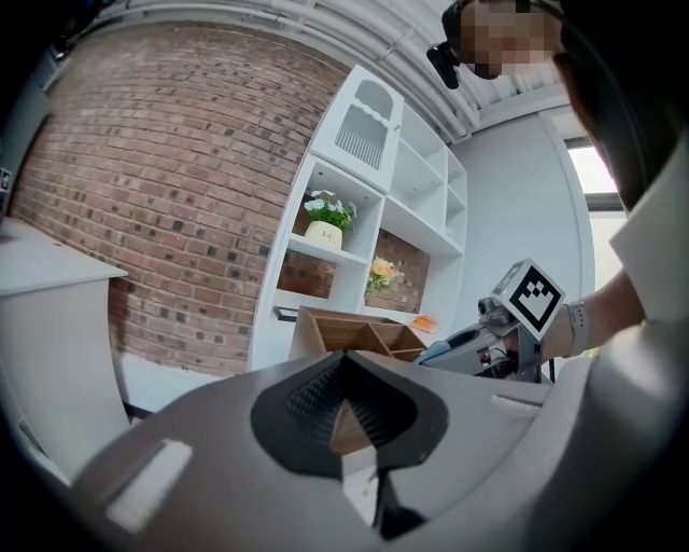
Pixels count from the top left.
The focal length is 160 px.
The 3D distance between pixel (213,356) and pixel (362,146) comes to 103.1 centimeters.
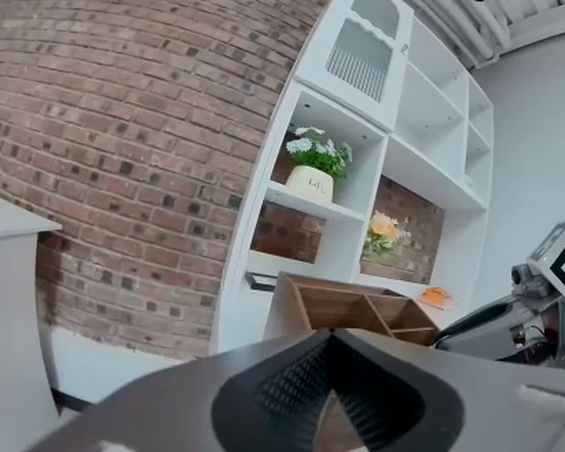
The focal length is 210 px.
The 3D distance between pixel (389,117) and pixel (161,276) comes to 86.2 centimeters.
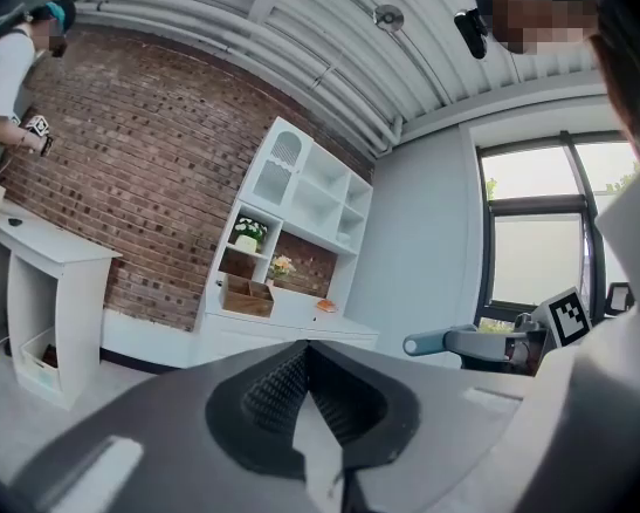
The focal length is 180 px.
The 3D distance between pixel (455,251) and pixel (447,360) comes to 78.7 centimeters.
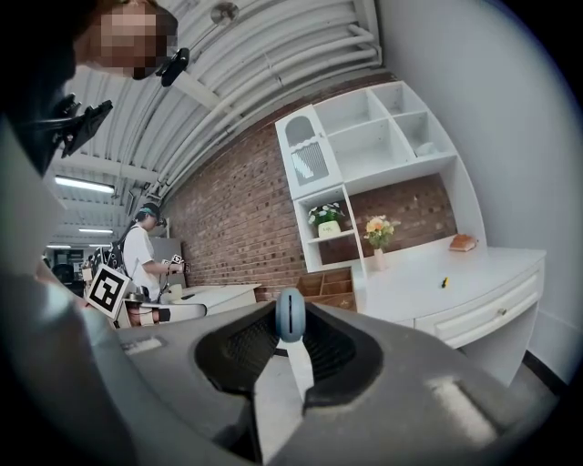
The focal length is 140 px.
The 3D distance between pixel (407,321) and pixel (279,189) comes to 120.2 centimeters.
